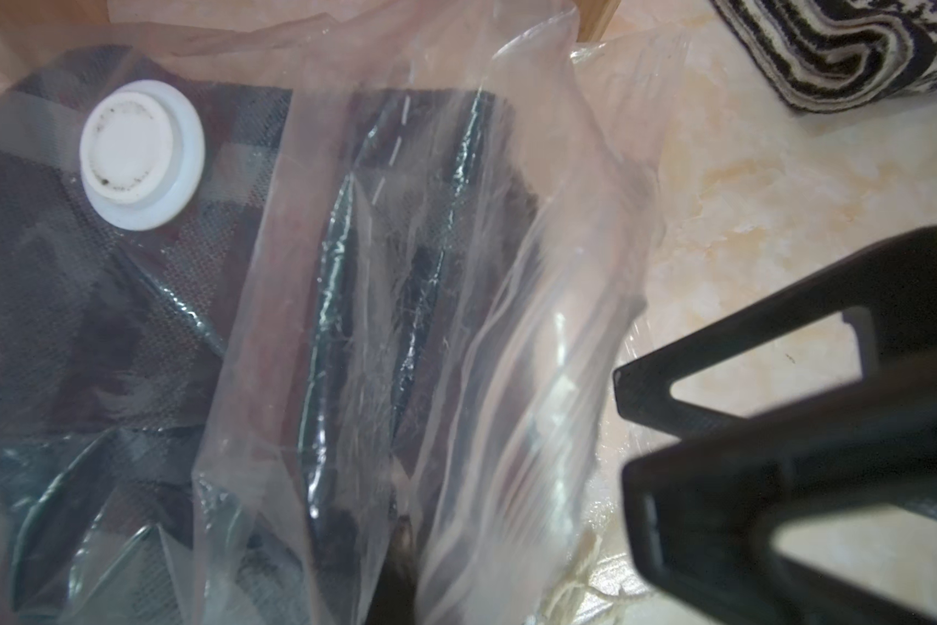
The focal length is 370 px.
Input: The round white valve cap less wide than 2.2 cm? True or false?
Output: false
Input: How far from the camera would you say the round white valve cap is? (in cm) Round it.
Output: 12 cm
